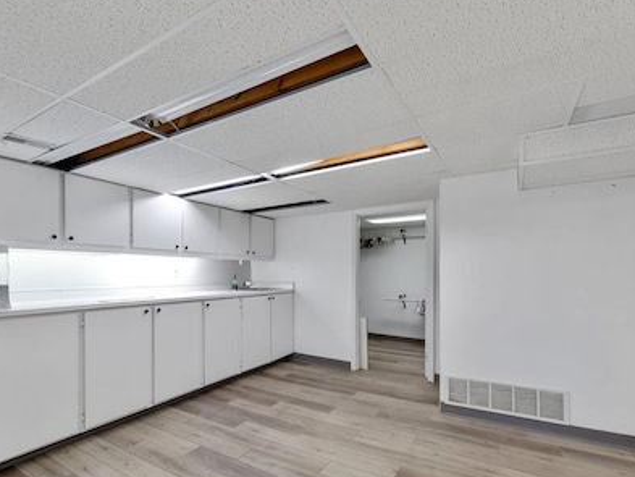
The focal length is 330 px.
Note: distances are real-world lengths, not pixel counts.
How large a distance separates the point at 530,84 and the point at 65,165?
3.09 m

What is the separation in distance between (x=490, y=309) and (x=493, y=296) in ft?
0.38

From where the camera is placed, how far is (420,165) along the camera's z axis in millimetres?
3038

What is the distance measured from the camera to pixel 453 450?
8.23ft

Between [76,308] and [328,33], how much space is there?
7.72ft

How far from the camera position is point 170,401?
2.88 meters

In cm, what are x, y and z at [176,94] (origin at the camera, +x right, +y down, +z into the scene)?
(-72, -70, 161)

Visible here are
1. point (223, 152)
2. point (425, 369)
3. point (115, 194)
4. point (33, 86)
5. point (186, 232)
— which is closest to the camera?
point (33, 86)

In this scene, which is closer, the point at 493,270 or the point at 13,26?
the point at 13,26

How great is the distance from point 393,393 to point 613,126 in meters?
2.77

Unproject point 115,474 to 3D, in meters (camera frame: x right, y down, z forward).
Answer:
(-1.28, 1.49, 1.74)

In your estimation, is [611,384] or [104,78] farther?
[611,384]

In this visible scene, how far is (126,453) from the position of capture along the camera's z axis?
1.98 metres

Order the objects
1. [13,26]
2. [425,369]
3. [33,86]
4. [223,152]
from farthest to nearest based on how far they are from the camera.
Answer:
1. [425,369]
2. [223,152]
3. [33,86]
4. [13,26]

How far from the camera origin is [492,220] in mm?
3345

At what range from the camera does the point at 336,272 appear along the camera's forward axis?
4687mm

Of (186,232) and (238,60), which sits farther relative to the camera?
(186,232)

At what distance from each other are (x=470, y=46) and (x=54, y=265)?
10.8 feet

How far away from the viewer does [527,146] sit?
2551 mm

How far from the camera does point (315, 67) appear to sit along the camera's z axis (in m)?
1.67

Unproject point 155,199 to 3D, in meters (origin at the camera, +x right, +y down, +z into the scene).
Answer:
(-1.73, -0.40, 3.25)

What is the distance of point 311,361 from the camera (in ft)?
15.4

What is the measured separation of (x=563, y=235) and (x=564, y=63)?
184cm
